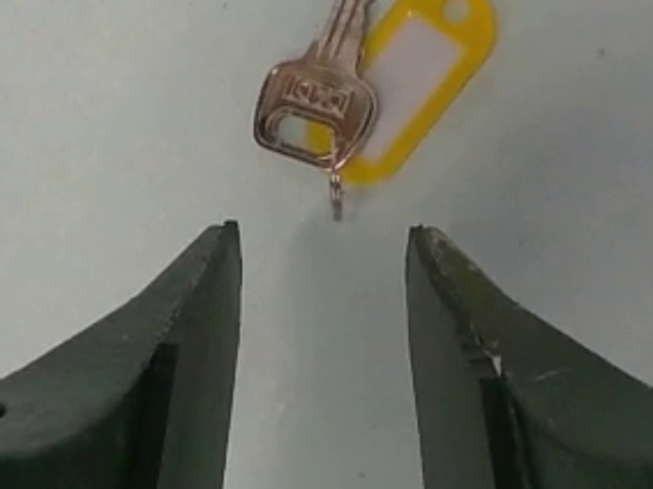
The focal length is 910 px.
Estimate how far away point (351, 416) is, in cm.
18.2
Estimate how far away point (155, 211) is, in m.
0.194
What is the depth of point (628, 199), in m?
0.177
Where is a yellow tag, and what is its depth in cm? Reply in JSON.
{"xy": [434, 35], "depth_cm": 18.7}
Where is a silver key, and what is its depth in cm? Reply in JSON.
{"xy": [314, 86], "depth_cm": 18.6}
